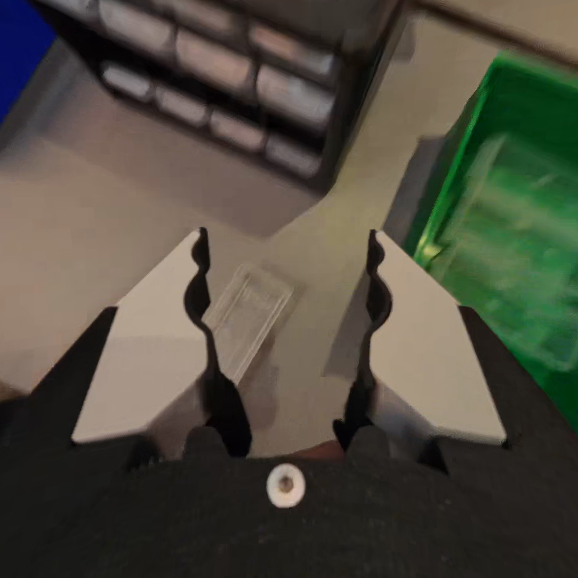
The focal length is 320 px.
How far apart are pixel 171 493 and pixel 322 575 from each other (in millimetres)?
24

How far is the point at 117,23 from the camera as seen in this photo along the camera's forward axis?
0.682ft

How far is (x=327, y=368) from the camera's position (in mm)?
343

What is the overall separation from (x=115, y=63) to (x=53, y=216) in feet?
0.57

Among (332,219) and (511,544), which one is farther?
(332,219)

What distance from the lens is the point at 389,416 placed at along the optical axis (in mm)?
70

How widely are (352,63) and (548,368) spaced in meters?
0.35

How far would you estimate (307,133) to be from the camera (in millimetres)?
282

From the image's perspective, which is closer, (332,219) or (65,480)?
(65,480)

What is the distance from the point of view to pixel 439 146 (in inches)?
13.80

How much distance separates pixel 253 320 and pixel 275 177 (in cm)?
15.9

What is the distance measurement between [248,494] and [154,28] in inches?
10.61

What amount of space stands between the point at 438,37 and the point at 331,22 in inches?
12.73

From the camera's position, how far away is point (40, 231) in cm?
35.0

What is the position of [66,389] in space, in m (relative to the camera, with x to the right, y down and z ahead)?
(-0.047, 0.021, 0.070)

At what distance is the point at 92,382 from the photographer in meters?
0.07

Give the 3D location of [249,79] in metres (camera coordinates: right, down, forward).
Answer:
(-0.026, -0.142, 0.205)

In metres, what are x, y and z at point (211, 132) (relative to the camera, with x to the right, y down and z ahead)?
(-0.081, -0.165, 0.326)

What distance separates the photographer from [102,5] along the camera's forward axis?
203mm

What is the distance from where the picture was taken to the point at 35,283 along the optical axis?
1.143 feet
